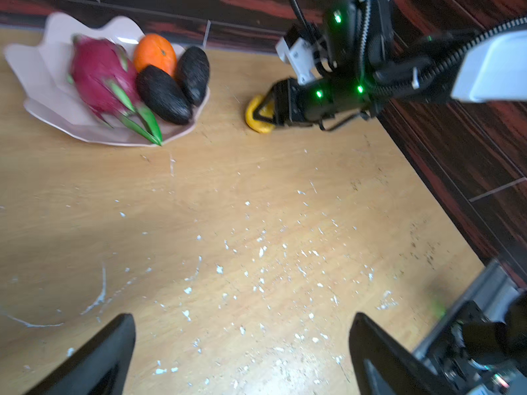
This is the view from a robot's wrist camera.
Lining my fingers up with the dragon fruit near column 102, row 73 takes a sideways move of seventeen centimetres to the left.
To point right at the bowl near column 38, row 65, I need to shift twenty-six centimetres to the left and ten centimetres up.
Measured at the fingertips, my distance to the round orange near column 153, row 52 is thirty-five centimetres.
In the gripper's forward direction, the gap from the tips to the dark avocado near column 160, row 92 measures twenty-six centimetres.
The arm's lateral step to align the jaws with the dark avocado near column 160, row 92 is ten centimetres to the left.
